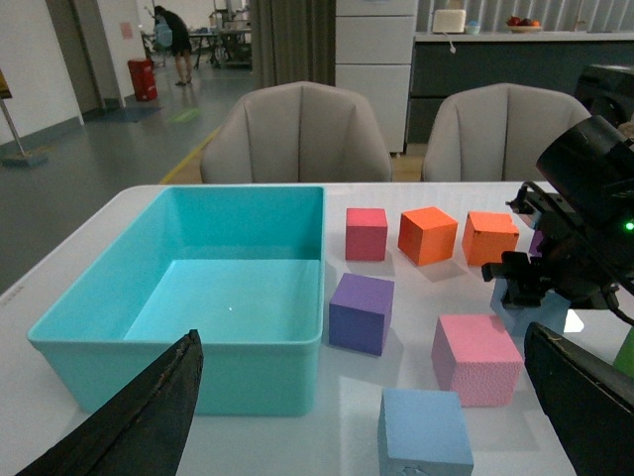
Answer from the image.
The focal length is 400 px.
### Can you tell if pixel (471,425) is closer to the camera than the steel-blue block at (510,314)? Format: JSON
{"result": true}

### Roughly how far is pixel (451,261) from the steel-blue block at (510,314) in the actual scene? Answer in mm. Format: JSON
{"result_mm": 176}

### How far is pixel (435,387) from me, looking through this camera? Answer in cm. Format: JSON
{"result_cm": 39.4}

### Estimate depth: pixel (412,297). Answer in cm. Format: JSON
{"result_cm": 52.1}

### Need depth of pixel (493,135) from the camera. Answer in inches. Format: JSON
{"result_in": 40.8}

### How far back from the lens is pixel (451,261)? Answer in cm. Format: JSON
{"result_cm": 59.4}

